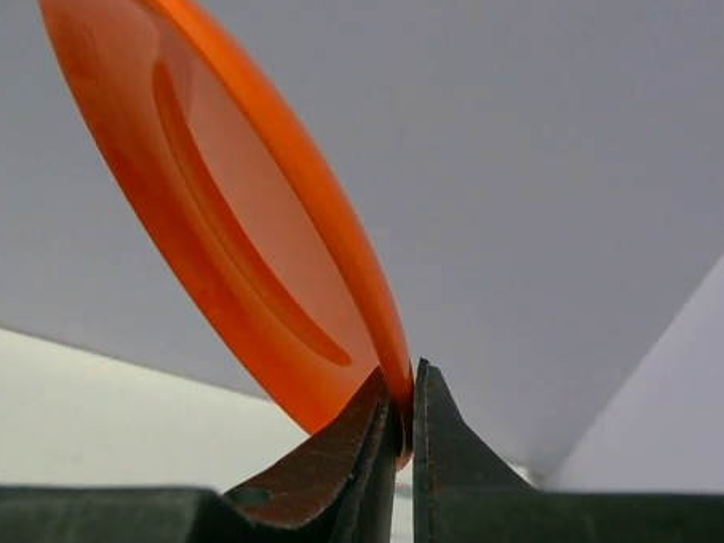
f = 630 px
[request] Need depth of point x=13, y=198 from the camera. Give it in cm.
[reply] About 65.8 cm
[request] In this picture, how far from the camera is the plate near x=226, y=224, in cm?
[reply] About 19.3 cm
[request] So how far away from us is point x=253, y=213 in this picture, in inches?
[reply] About 7.2 in
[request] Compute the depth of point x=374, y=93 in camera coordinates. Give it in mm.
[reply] About 581 mm
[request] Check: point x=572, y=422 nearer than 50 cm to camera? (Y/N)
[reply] N
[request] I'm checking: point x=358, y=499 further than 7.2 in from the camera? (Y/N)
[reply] N
